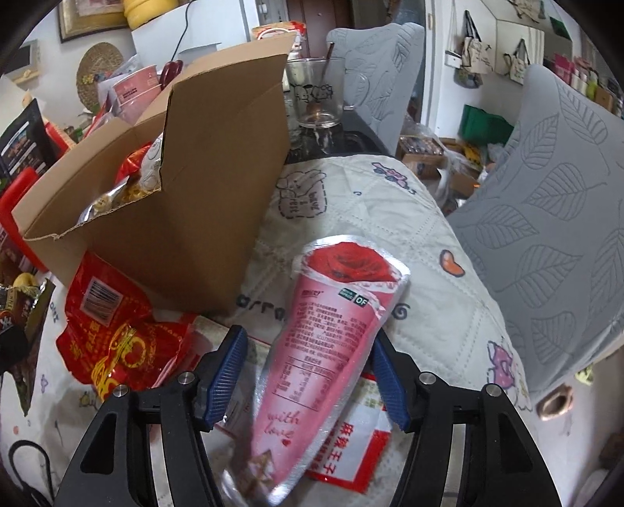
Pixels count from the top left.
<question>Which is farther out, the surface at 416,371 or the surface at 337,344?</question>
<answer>The surface at 337,344</answer>
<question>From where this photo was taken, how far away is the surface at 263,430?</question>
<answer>About 7.9 cm</answer>
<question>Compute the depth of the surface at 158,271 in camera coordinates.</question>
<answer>About 10.3 cm</answer>
